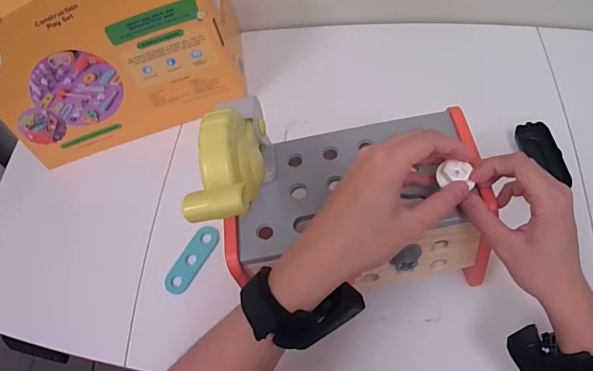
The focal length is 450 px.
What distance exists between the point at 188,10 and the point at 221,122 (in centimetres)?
31.8

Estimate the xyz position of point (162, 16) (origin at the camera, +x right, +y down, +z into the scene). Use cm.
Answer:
(-18.1, -21.9, 54.2)

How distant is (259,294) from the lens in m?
0.32

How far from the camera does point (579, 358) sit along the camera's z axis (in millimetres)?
294

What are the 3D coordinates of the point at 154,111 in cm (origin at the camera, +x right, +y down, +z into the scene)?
(-22.7, -11.5, 68.0)

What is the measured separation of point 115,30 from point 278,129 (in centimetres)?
28.1

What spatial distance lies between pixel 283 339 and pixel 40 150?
1.956ft

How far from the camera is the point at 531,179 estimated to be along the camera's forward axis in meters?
0.30

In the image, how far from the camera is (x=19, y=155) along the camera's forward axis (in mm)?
762

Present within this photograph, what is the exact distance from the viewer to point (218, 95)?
2.193 feet

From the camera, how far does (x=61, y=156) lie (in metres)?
0.71

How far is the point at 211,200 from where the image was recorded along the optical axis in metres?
0.26

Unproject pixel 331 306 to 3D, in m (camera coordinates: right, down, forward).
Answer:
(0.027, 0.098, 0.350)

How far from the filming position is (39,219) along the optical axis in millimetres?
660

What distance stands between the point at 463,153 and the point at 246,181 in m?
0.17

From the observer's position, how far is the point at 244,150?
1.045 ft
